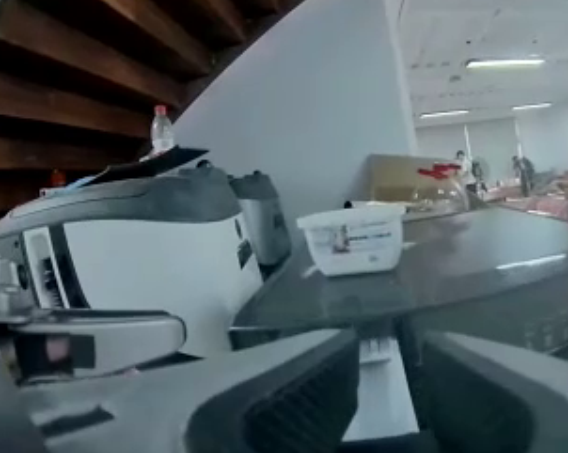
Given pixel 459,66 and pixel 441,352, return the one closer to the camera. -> pixel 441,352
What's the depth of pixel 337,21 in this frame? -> 4.8 ft
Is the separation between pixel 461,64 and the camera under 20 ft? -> yes
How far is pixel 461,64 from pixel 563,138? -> 6.9 ft
